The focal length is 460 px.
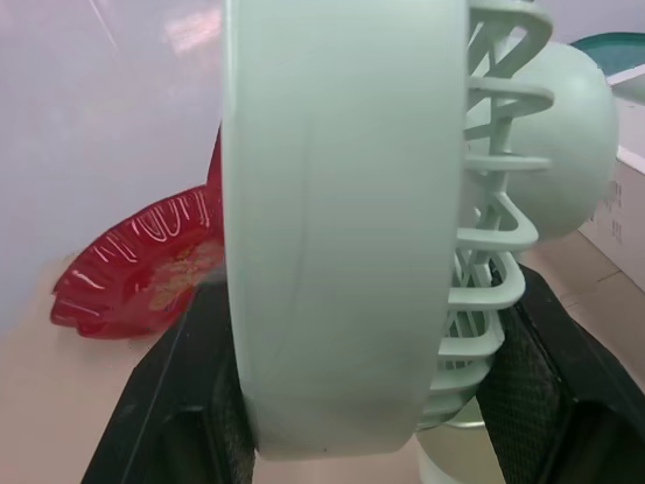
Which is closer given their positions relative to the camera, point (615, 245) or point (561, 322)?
point (561, 322)

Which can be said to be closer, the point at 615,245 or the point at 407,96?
the point at 407,96

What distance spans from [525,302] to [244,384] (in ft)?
0.139

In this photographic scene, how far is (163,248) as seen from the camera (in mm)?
556

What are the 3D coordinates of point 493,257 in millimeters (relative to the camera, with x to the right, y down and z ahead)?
(27, 2, 71)

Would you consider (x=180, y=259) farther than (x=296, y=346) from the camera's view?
Yes

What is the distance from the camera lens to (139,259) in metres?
0.545

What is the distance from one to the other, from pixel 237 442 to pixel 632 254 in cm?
31.3

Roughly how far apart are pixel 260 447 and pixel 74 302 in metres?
0.499

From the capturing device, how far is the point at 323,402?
6.3 cm

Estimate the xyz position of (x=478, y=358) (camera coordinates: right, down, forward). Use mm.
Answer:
(23, 17, 66)

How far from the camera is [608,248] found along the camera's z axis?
0.316 m

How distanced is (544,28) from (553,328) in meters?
0.042

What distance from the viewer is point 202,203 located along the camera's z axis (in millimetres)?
577

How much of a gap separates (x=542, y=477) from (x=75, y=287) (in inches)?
21.17

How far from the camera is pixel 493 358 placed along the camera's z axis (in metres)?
0.070

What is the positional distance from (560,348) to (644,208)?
0.262 meters

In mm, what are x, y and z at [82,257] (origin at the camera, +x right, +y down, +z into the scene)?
(-271, 17, 523)

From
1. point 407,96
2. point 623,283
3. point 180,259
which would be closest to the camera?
point 407,96

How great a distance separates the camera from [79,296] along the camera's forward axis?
50.5 cm

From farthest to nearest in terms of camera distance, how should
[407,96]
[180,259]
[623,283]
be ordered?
[180,259] → [623,283] → [407,96]

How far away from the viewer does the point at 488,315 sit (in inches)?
2.70

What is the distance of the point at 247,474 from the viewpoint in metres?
0.067
